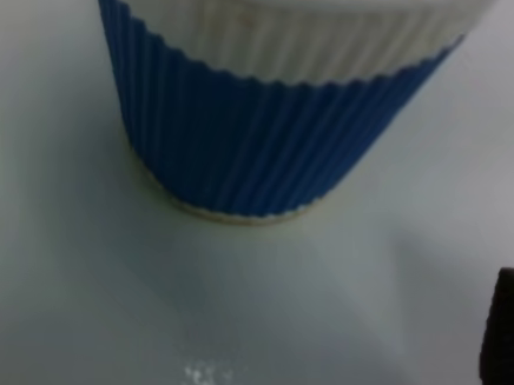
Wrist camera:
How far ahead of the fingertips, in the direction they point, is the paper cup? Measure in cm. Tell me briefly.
0.6 cm.
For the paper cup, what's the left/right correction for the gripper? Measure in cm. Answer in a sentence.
I'd say 1.1 cm right.
